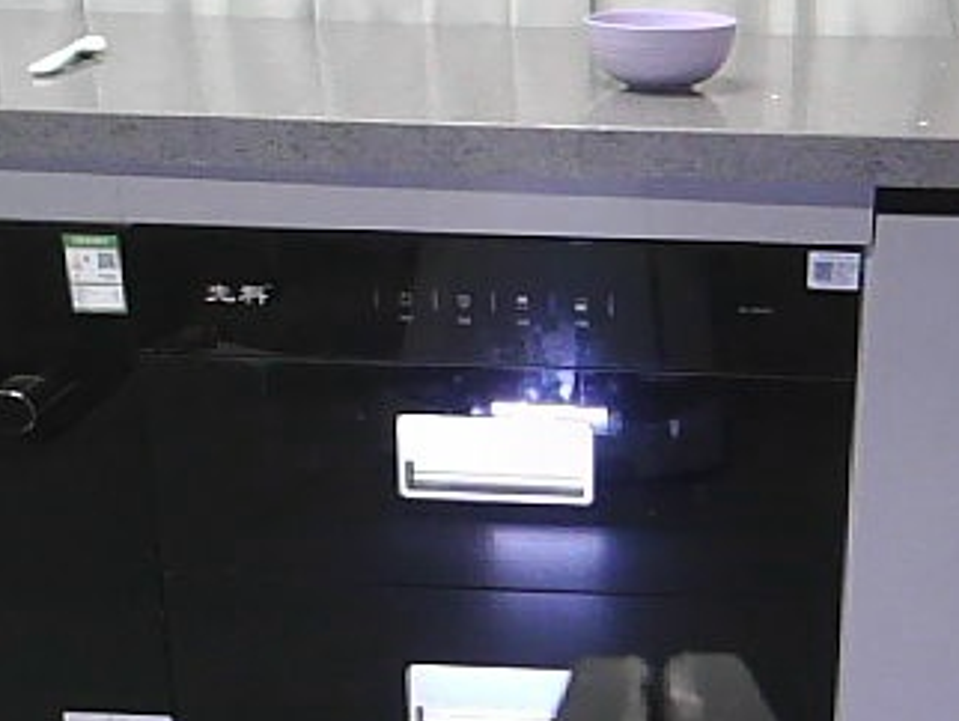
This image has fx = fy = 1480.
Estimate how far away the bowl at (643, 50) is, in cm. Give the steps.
Actual size ~ 11.5 cm
Edges: (591, 50), (728, 50)
Size in the image = 728 - 591 = 137 px
Distance from the camera = focal length * actual size / size in the image = 1480 * 11.5 / 137 = 124.2 cm
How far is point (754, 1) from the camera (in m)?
1.692
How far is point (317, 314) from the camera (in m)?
1.188
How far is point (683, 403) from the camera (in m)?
1.197
